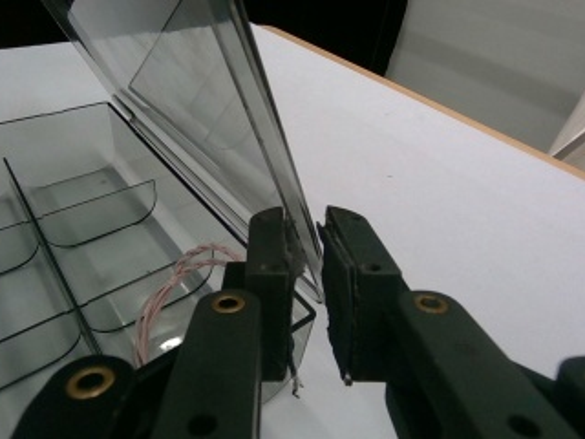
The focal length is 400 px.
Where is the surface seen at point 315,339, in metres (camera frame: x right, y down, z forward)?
(0.010, 0.053, 0.175)

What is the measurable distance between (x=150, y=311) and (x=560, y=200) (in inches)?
10.99

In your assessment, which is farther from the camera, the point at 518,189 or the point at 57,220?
the point at 518,189

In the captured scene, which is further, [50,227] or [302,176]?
[302,176]

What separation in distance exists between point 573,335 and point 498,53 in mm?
1514

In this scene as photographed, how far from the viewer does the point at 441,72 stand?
1592 millimetres

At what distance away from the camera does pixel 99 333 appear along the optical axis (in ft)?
0.531

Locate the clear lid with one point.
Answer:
(187, 101)

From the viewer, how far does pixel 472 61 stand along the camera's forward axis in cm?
149.8

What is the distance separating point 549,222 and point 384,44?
1.524 meters

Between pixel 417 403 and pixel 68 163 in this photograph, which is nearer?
pixel 417 403

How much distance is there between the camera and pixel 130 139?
8.37 inches

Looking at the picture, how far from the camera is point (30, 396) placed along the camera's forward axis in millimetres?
139

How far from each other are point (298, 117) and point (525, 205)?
0.590 feet

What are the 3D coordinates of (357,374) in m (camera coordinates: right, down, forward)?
(0.013, 0.030, 0.078)

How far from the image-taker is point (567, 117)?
1.396 m

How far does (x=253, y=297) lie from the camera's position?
72 millimetres

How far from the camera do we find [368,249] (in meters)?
0.083
